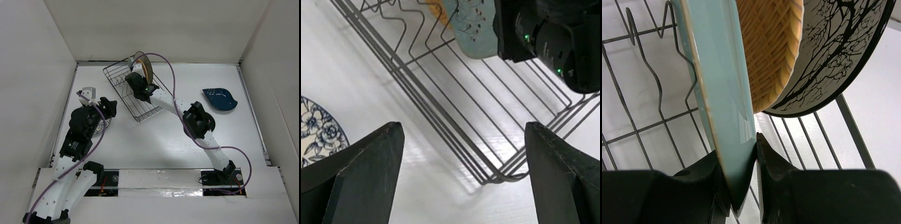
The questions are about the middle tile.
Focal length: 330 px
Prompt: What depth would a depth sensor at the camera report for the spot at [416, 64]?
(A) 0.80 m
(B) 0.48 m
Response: (B)

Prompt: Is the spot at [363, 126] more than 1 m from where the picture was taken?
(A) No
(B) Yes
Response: (A)

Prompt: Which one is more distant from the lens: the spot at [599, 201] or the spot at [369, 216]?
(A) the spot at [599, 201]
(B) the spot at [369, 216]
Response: (B)

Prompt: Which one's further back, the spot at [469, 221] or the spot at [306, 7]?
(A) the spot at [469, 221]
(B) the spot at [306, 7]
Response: (B)

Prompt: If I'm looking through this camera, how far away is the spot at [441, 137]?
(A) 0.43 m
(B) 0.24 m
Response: (A)

